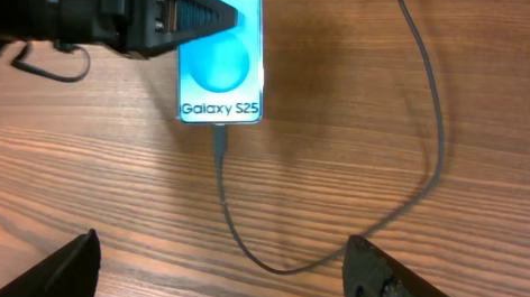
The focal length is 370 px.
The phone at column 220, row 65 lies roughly 0.208 m from the fingertips.
